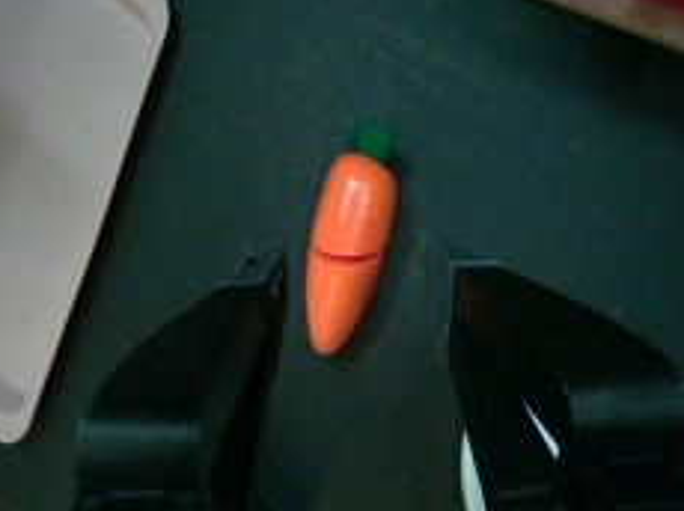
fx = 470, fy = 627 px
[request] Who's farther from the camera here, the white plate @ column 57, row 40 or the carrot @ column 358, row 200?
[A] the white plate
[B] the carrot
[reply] A
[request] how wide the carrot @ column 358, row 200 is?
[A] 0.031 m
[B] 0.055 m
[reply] A
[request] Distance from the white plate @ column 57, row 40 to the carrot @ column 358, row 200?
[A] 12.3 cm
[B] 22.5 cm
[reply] B
